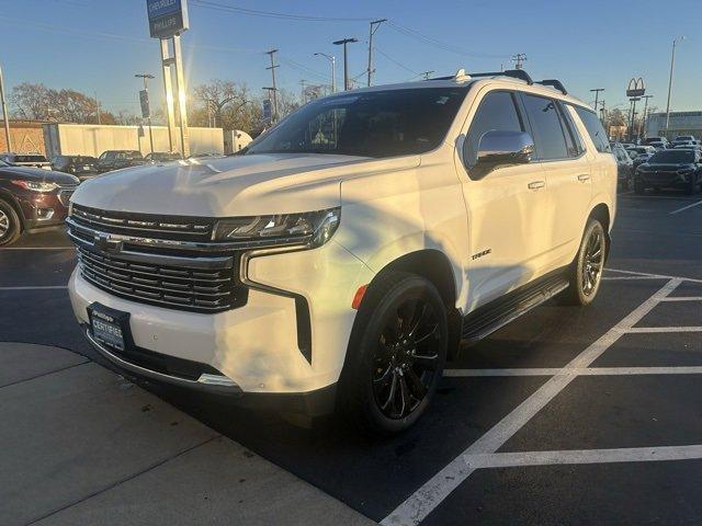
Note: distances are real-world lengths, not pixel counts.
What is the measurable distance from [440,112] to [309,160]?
1016 mm

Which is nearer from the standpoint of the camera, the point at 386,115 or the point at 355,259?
the point at 355,259

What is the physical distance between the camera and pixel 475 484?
9.34 ft

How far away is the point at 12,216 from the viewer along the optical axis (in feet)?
30.8

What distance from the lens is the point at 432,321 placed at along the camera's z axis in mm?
3387

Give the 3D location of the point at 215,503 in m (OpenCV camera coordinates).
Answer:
(-0.63, 1.11, 2.71)

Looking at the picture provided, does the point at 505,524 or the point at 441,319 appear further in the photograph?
the point at 441,319

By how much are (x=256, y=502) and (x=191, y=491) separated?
34cm

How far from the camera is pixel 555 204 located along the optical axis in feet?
15.3

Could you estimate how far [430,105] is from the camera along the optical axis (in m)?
3.96

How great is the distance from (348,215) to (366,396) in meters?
0.92

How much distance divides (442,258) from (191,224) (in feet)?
4.71

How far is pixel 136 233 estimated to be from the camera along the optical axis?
2764 millimetres

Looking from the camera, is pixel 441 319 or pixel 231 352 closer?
pixel 231 352

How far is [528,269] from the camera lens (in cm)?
441

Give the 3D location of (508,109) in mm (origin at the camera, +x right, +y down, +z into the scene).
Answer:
(1159, -1135, 4312)

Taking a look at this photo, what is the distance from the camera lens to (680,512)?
2613 mm

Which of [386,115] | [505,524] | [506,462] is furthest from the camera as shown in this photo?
[386,115]

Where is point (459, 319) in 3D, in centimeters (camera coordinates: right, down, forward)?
(66, 35, 359)

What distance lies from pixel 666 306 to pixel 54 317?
5.95 m

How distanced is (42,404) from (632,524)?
339 centimetres

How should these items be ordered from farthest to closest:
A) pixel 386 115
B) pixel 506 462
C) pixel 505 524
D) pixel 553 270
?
pixel 553 270
pixel 386 115
pixel 506 462
pixel 505 524

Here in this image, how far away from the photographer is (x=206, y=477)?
9.57 ft
